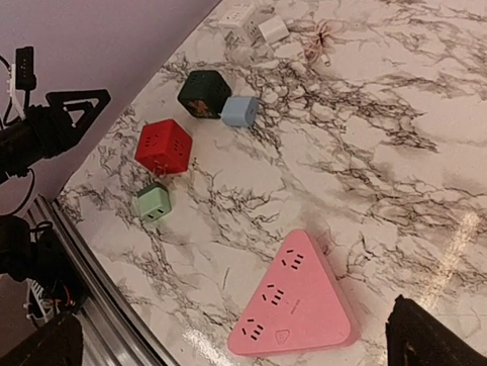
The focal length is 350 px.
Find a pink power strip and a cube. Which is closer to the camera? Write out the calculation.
Pink power strip: at (296, 311), depth ~ 30.9 cm
Cube: at (204, 94), depth ~ 50.7 cm
Comparison: 30.9 < 50.7
Closer to the camera: pink power strip
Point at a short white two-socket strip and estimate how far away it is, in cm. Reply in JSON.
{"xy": [273, 29], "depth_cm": 55.6}
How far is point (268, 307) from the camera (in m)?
0.330
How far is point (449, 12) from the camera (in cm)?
43.5
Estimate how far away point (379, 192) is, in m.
0.369
